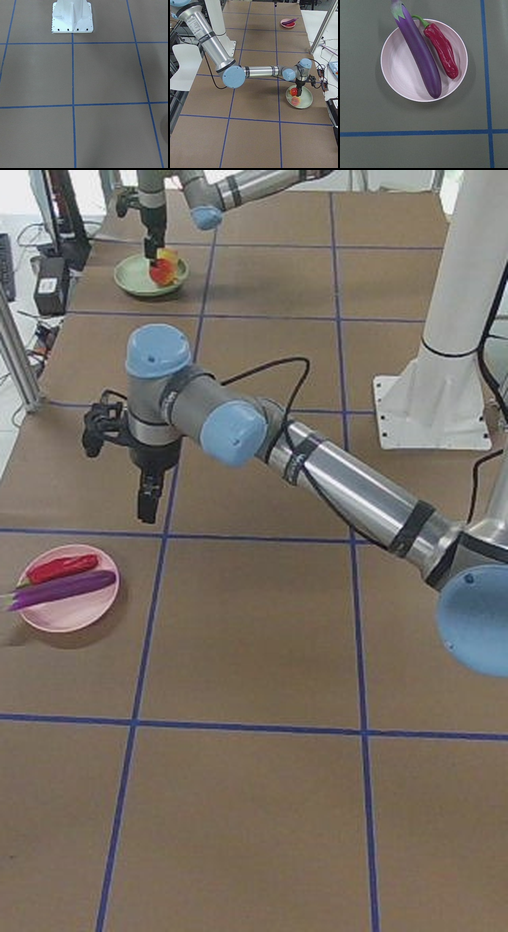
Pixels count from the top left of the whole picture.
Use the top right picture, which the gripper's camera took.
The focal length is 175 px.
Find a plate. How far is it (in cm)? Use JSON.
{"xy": [403, 75], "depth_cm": 41.6}
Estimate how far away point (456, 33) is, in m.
0.41
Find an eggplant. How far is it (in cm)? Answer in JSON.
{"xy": [421, 56], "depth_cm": 38.6}
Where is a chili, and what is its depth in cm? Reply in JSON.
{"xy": [442, 51], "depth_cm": 40.0}
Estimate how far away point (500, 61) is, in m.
0.44
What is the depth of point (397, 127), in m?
0.40
